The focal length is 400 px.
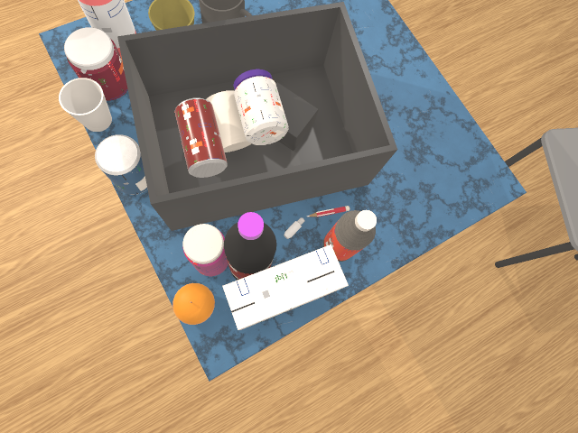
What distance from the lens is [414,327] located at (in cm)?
163.8

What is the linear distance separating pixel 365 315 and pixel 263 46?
118.0cm

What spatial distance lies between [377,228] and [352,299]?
0.903 meters

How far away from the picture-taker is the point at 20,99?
173.7 centimetres

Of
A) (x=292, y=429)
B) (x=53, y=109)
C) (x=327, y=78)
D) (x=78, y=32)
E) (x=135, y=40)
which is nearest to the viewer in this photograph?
(x=135, y=40)

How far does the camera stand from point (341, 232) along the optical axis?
643 mm

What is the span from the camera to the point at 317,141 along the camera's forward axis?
838 millimetres

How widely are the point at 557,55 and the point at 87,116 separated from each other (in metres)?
2.313

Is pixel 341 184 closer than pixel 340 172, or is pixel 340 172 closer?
pixel 340 172

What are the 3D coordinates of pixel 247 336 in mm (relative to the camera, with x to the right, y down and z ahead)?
(-74, 216, 723)

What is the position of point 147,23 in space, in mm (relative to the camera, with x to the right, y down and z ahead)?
(-307, -419, 878)

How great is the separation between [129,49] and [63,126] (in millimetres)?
1247

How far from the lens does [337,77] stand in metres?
0.825

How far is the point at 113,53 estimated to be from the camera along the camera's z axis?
2.412ft

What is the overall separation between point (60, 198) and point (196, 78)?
1.129m

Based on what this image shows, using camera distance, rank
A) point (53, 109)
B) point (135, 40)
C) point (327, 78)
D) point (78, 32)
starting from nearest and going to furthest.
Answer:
point (135, 40), point (78, 32), point (327, 78), point (53, 109)

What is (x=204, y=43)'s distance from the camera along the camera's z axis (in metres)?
0.725

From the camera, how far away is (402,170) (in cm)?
84.2

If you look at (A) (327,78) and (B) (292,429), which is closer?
(A) (327,78)

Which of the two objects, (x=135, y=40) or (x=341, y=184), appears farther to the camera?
(x=341, y=184)

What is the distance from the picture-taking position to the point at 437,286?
1694mm

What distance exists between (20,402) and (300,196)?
4.497 ft

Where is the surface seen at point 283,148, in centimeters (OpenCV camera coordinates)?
(-1.2, -14.0, 82.6)
